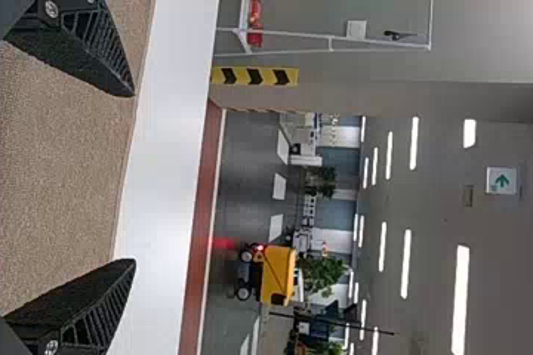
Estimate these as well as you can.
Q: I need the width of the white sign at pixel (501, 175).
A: 0.22 m
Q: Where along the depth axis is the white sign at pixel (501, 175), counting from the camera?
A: 2.74 m
